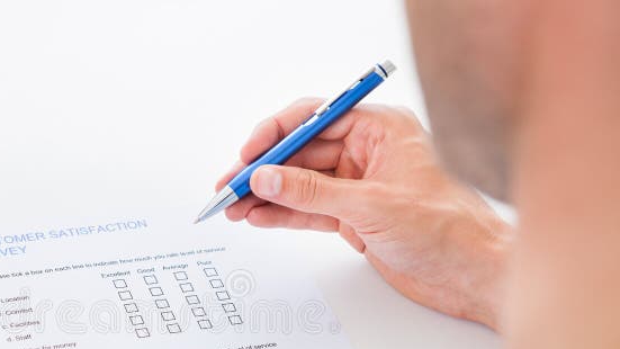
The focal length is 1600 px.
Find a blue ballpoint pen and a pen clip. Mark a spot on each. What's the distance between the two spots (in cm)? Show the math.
Blue ballpoint pen: pixel (300, 137), depth ≈ 88.8 cm
Pen clip: pixel (342, 92), depth ≈ 89.7 cm
Offset in the image plane ≈ 3.5 cm
Depth offset = 89.7 − 88.8 = 0.9 cm
Total distance = √(offset in the image plane² + depth offset²) = √(3.5² + 0.9²) = 3.6 cm
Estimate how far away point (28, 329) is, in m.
0.816
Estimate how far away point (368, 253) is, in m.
0.885
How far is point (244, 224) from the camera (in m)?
0.900
